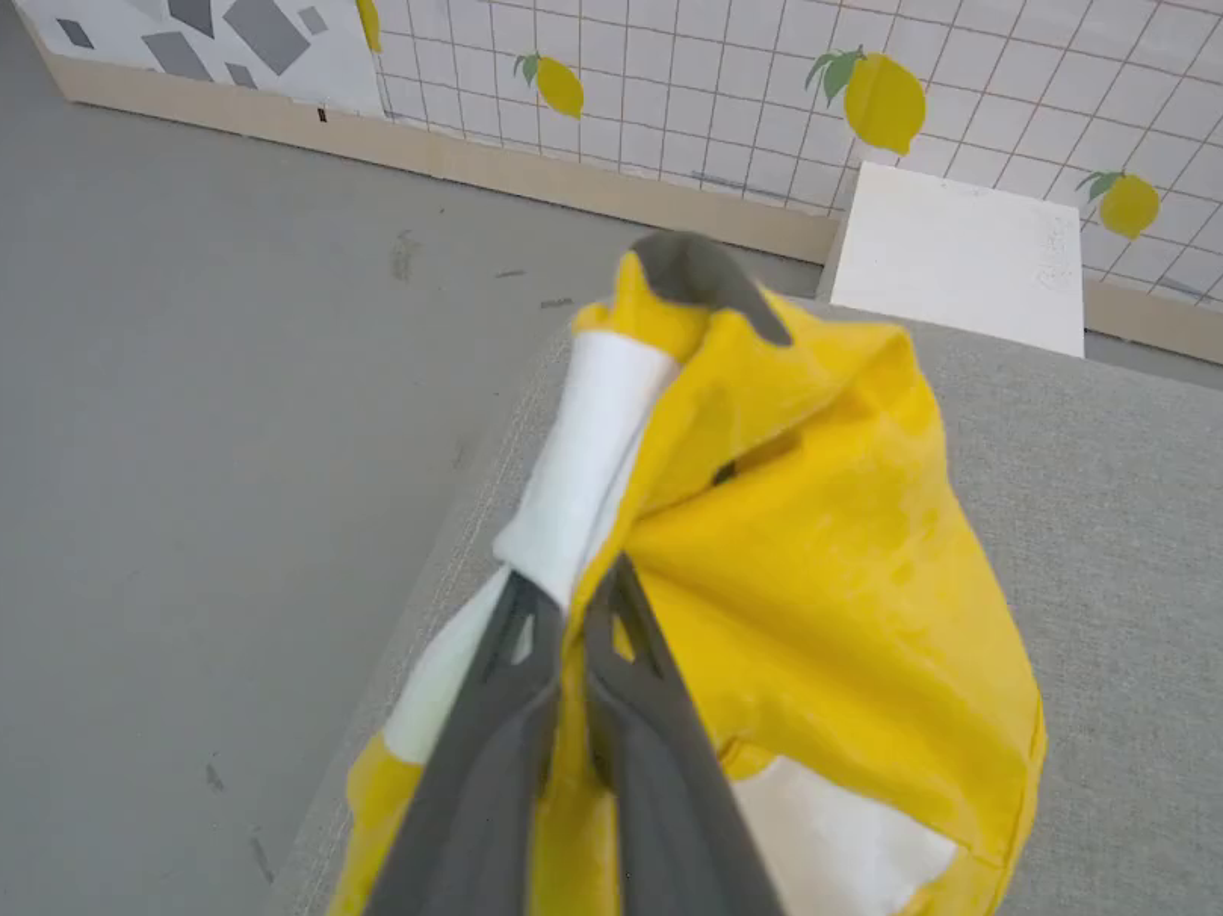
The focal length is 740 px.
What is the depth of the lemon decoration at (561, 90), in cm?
75.9
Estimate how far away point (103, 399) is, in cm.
81.2
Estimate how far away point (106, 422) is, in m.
0.797
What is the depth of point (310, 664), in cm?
65.1
